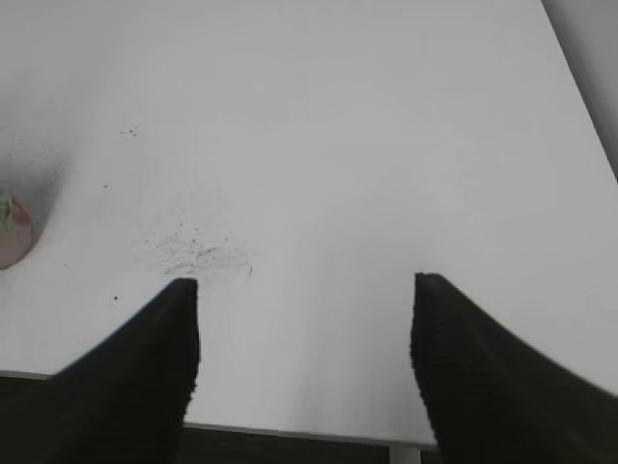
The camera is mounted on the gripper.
Depth to the bottle seen at (x=11, y=233), please. Report lengths in inches. Roughly is fine. Tell me briefly.
It's 15 inches away.
What's the distance between the bottle seen at (x=11, y=233) and point (x=466, y=259)? Report lengths in inches. Roughly is fine. Tell me briefly.
My estimate is 15 inches.
What's the distance from my viewpoint to point (x=560, y=304)? Report lengths in inches. Roughly is fine. Tell me briefly.
15 inches.
How far is point (x=156, y=77) to point (x=378, y=272)? Report lengths in inches. Roughly is fine. Tell me briefly.
Looks like 14 inches.
